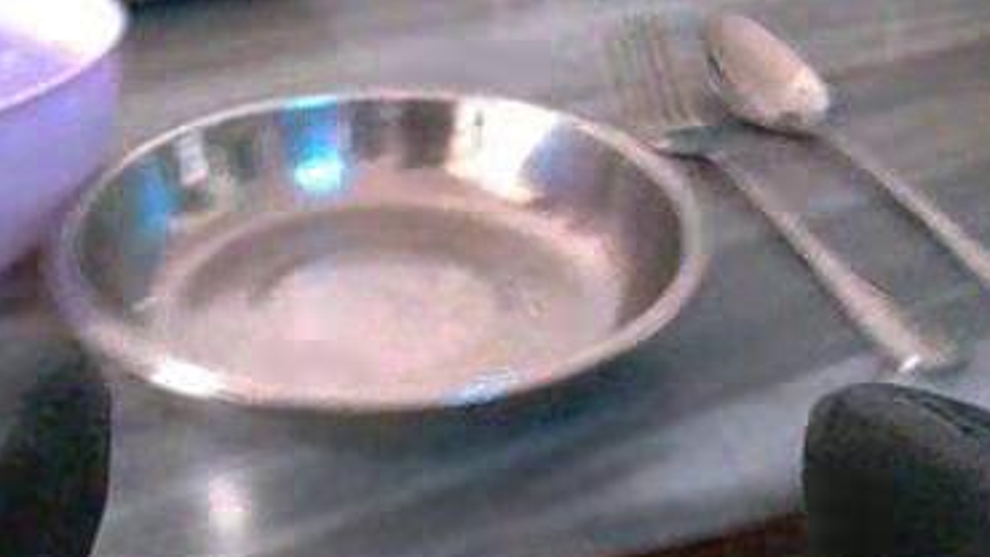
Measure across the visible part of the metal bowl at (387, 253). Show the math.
True span ≈ 15.1 cm
Edge pixels: (54, 253), (705, 253)
Span in pixels = 705 - 54 = 651 px
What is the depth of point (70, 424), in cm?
9.0
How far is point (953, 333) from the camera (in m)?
0.26
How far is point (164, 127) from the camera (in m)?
0.36
